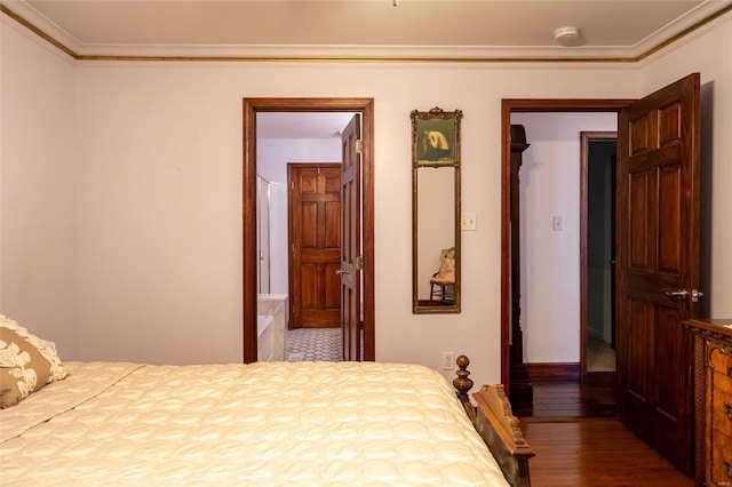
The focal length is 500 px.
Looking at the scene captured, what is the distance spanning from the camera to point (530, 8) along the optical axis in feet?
8.68

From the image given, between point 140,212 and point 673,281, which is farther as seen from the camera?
point 140,212

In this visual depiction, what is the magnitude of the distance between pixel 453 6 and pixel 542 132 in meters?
2.03

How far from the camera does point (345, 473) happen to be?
1.21m

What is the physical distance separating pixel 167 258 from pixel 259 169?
337cm

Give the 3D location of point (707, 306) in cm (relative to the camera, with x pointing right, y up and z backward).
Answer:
(187, -35, -275)

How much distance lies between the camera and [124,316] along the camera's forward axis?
327 centimetres

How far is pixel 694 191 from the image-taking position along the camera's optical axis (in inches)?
101

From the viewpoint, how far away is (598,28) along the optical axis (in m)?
2.90

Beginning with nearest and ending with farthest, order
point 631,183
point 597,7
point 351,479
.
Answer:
1. point 351,479
2. point 597,7
3. point 631,183

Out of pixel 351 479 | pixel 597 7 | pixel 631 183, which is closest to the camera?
pixel 351 479

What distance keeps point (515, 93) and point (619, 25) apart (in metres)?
0.68

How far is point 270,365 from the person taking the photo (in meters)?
2.16

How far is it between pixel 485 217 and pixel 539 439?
143 cm

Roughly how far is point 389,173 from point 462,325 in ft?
3.64

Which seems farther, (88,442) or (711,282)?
(711,282)

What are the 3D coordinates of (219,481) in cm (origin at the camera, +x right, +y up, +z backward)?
(-34, -55, -117)

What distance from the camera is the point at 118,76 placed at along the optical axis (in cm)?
323

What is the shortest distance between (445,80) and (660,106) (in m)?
1.26

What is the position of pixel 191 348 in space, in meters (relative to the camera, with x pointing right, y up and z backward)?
(-1.14, -0.68, -3.28)

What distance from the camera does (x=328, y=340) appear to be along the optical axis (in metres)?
5.98

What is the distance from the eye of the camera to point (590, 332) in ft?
19.6

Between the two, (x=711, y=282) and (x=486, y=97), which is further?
(x=486, y=97)
